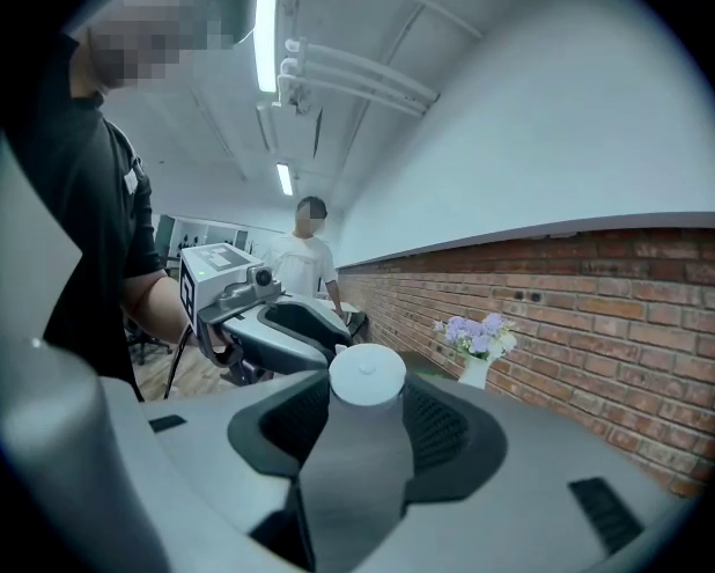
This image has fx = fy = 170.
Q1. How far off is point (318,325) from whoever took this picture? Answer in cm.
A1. 18 cm.

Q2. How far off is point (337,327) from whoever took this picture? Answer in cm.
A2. 17 cm.

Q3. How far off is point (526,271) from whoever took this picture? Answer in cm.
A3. 50 cm.

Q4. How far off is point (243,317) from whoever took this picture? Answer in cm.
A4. 14 cm.

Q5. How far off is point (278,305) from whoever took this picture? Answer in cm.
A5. 18 cm.

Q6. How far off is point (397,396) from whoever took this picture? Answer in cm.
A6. 9 cm.

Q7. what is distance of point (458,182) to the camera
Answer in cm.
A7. 75 cm.

